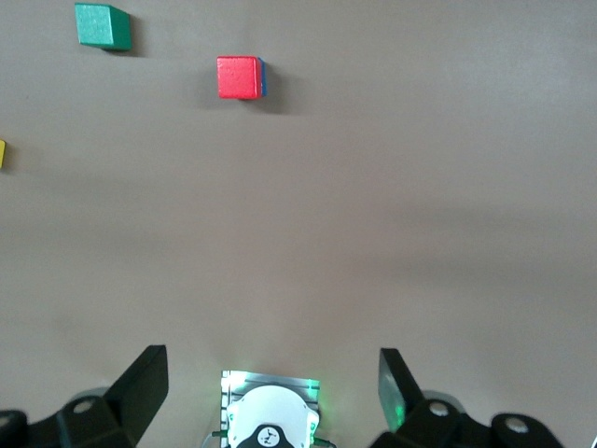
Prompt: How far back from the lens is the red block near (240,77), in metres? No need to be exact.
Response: 0.45 metres.

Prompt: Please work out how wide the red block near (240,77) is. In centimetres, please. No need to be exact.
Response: 5 centimetres.

